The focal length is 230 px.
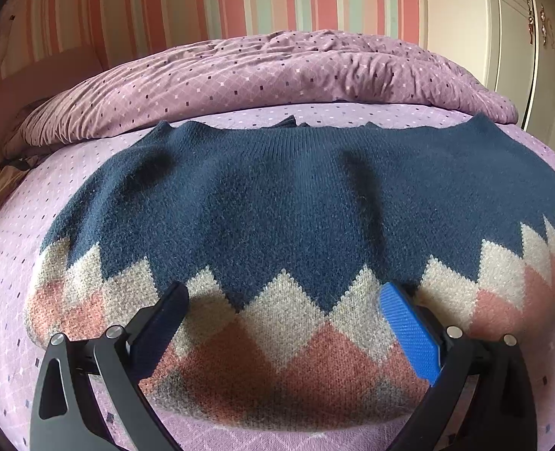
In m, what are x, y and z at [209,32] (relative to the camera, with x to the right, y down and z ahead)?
(-0.414, -1.131, 0.993)

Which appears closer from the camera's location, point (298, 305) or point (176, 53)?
point (298, 305)

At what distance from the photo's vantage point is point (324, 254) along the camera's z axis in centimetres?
13.0

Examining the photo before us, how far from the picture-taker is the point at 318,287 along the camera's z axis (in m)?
0.12

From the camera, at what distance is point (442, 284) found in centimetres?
10.9

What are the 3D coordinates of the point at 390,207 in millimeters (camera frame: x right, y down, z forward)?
(80, -13, 152)

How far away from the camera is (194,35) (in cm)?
99.8

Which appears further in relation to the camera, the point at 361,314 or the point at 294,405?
the point at 361,314

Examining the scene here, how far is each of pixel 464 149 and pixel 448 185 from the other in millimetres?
92

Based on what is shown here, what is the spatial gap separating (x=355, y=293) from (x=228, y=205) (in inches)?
3.88

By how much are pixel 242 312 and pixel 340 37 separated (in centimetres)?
72.9

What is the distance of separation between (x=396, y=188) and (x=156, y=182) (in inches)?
7.91

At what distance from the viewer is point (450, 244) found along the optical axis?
0.12m

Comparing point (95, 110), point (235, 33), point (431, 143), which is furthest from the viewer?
point (235, 33)

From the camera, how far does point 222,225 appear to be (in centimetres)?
14.6

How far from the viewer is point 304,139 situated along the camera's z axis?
0.22 meters

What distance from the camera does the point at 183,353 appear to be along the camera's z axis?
95mm

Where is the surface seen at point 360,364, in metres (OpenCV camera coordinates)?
(0.039, 0.066, 0.092)

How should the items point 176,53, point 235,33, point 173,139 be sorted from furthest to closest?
point 235,33, point 176,53, point 173,139

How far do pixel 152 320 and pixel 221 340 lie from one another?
0.124 feet

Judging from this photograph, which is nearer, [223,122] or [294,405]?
[294,405]

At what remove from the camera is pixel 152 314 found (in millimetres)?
79

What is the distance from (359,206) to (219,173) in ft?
0.36
